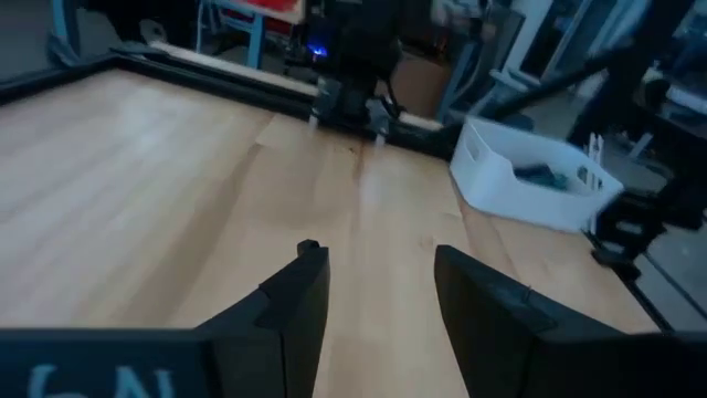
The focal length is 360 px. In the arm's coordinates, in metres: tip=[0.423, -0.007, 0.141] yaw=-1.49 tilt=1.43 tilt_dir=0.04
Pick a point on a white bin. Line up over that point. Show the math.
White bin: pixel (493, 181)
Spot straight below the gripper: below the image
Gap right in the image ≈ 0.186 m
Gap up in the image ≈ 0.319 m
Image right, in the arm's axes = (cos(yaw), sin(yaw)) = (cos(-1.49), sin(-1.49)) = (0.081, -0.997)
Image up, in the arm's axes = (-sin(yaw), cos(yaw)) = (0.997, 0.081)
Move = gap right · image right + gap up · image up = 0.186 · (0.081, -0.997) + 0.319 · (0.997, 0.081) = (0.333, -0.160) m
Goal = tip + move = (0.423, -0.007) + (0.333, -0.160) = (0.756, -0.167) m
Distance to move = √(0.333² + (-0.160)²) = 0.369 m
Lined up already (within 0.02 m)? 0.369 ≥ 0.02, so no
